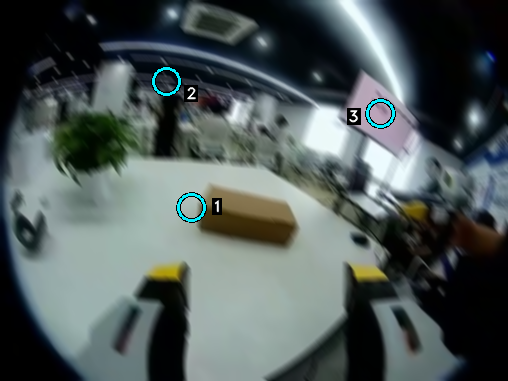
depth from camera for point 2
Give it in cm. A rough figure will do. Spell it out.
Four hundred forty-three centimetres

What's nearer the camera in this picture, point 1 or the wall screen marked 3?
Point 1

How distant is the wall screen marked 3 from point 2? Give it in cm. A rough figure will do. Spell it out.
Six hundred seventy-seven centimetres

